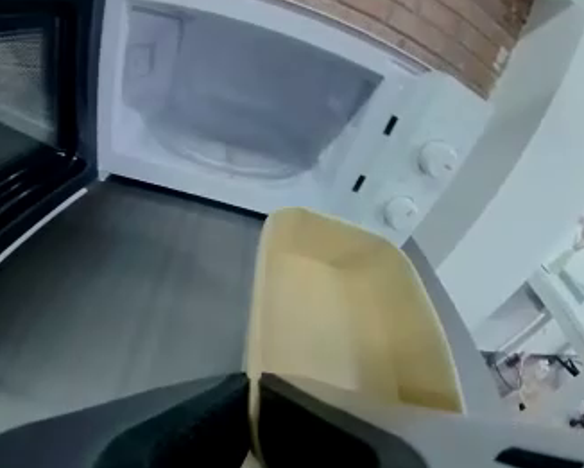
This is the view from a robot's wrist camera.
1. From point [205, 52], how far is the container near [355, 311]?
A) 2.20 m
B) 0.47 m
C) 1.01 m
B) 0.47 m
2. What is the depth value of point [455, 140]?
A) 0.57 m
B) 0.28 m
C) 1.17 m
B) 0.28 m
3. Which would the camera see as farther away: point [108, 232] or point [95, 277]?
A) point [108, 232]
B) point [95, 277]
A) point [108, 232]
